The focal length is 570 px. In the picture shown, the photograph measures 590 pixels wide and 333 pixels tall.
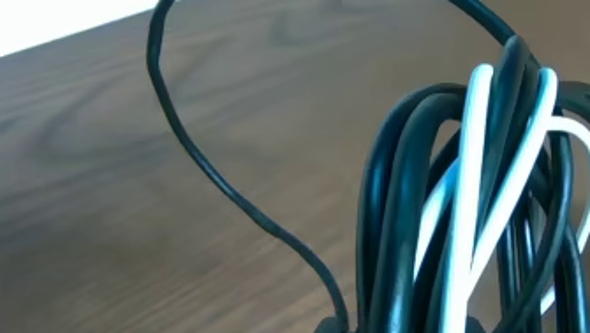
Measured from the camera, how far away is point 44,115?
0.50m

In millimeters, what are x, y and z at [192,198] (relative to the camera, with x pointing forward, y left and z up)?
(478, 78, -25)

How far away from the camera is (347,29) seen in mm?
628

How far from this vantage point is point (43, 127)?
495mm

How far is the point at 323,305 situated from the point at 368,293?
0.37 metres

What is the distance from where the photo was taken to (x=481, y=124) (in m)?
0.08

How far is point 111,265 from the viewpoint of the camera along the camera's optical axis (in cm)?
43.8

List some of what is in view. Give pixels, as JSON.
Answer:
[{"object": "white cable", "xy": [462, 254]}, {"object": "black cable", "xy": [398, 219]}]

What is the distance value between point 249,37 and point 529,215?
1.663 ft

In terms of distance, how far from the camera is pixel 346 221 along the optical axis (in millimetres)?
487

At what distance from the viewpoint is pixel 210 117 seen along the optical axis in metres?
0.53

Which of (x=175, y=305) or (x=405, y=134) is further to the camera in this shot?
(x=175, y=305)

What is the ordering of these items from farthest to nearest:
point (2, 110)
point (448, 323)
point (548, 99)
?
point (2, 110)
point (548, 99)
point (448, 323)

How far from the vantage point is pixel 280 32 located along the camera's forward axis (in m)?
0.60

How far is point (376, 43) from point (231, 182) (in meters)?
0.24

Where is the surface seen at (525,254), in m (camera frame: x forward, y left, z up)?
(0.114, -0.048, -0.019)

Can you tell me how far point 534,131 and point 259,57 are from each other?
1.658ft

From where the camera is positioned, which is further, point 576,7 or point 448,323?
point 576,7
